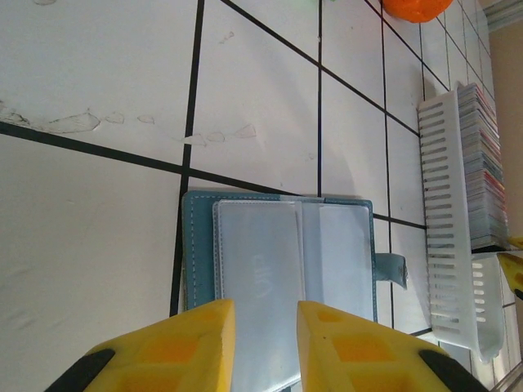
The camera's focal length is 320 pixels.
How far is the card holder at (x=197, y=245) displaced sideways from the gripper fingers, in meters?

0.029 left

With 0.1 m more along my pointing direction, would I still be short of the card holder at (x=197, y=245)?

no

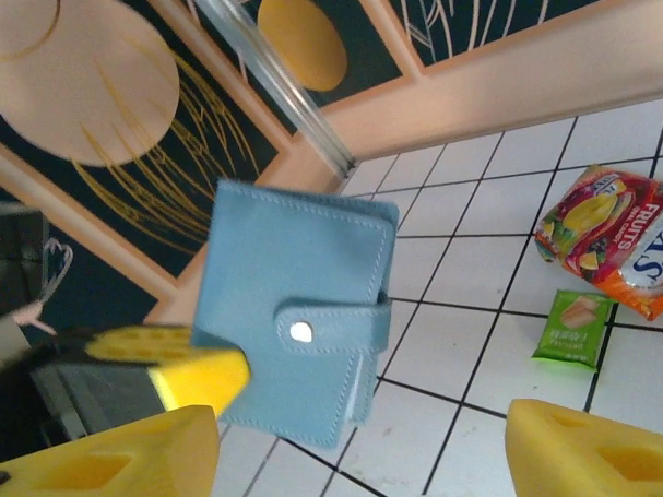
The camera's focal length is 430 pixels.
How far is the green packet at (x=573, y=326) displaced sideways from the gripper fingers, in meters?

0.182 right

With 0.13 m more along my pointing direction, would I still be short of the green packet at (x=573, y=326)?

yes

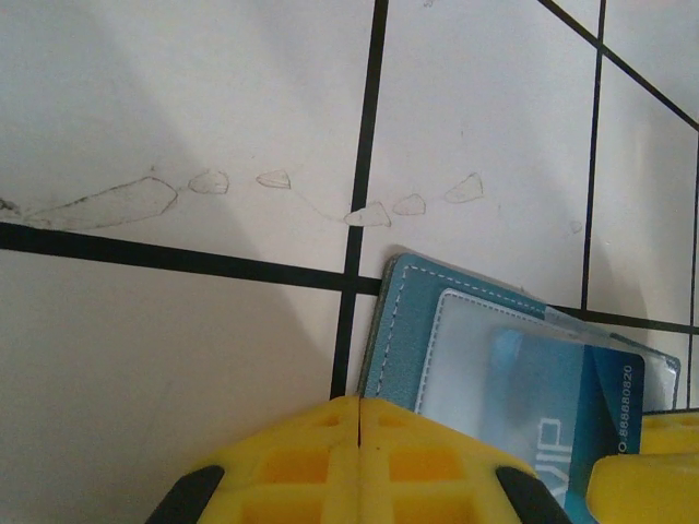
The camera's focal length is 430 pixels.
How far is the teal card holder at (x=397, y=328) displaced sideways from the gripper fingers, in meters?

0.010 right

With 0.03 m more along my pointing direction, would I still be short of the teal card holder at (x=397, y=328)?

no

